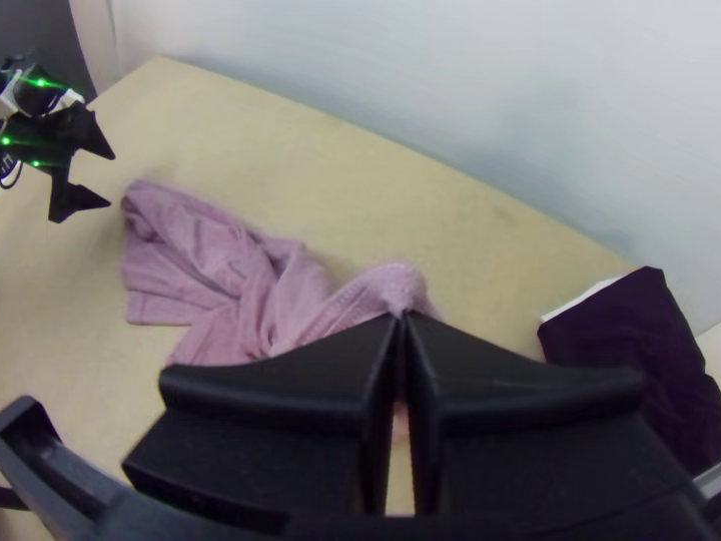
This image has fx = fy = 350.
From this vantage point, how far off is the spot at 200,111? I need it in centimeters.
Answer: 52.4 centimeters
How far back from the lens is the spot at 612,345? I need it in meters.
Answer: 0.264 meters
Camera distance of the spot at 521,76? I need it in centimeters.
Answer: 36.4 centimeters
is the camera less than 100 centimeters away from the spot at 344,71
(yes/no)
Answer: yes
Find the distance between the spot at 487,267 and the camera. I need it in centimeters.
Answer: 39.3 centimeters
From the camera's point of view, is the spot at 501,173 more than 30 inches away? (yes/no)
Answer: no
